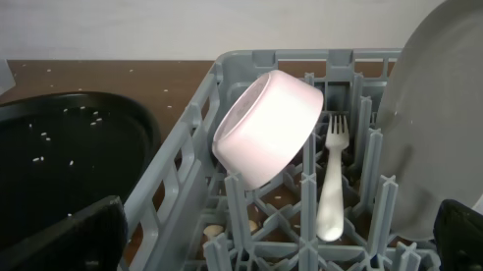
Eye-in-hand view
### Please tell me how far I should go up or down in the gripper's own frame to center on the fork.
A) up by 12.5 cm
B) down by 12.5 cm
B)

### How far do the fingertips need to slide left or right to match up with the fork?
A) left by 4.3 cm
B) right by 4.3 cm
B)

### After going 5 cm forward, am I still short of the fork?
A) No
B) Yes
B)

